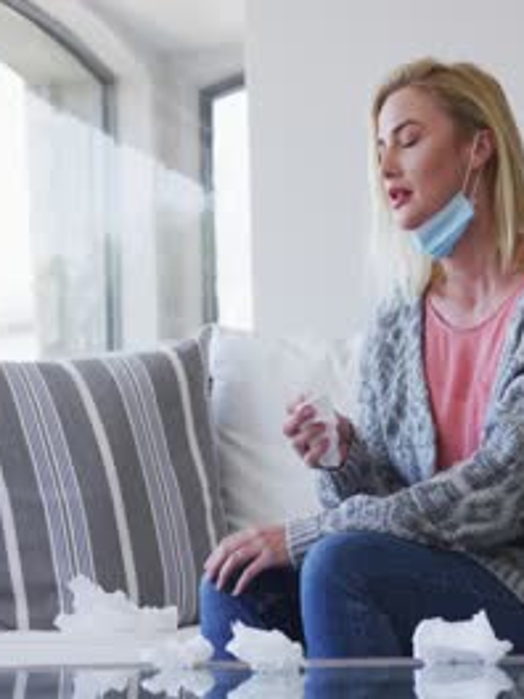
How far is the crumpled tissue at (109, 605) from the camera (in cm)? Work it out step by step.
Edge pixels: (67, 587), (178, 625)
Physical span ≈ 14.5 cm
Span in pixels = √((178 - 67)² + (625 - 587)²) = 117 px
Focal length ≈ 1760 px
Distance = focal length · physical span / span in pixels = 1760 · 14.5 / 117 = 218.1 cm
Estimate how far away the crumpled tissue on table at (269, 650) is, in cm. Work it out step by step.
Edge pixels: (226, 645), (304, 663)
Physical span ≈ 6.7 cm
Span in pixels = √((304 - 226)² + (663 - 645)²) = 80 px
Distance = focal length · physical span / span in pixels = 1760 · 6.7 / 80 = 147.4 cm
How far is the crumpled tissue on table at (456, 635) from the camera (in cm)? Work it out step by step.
Edge pixels: (412, 644), (511, 643)
Physical span ≈ 8.1 cm
Span in pixels = √((511 - 412)² + (644 - 643)²) = 99 px
Distance = focal length · physical span / span in pixels = 1760 · 8.1 / 99 = 144.0 cm
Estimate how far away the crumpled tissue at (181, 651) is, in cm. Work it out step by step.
Edge pixels: (142, 661), (212, 647)
Physical span ≈ 6.1 cm
Span in pixels = √((212 - 142)² + (661 - 647)²) = 71 px
Distance = focal length · physical span / span in pixels = 1760 · 6.1 / 71 = 151.2 cm
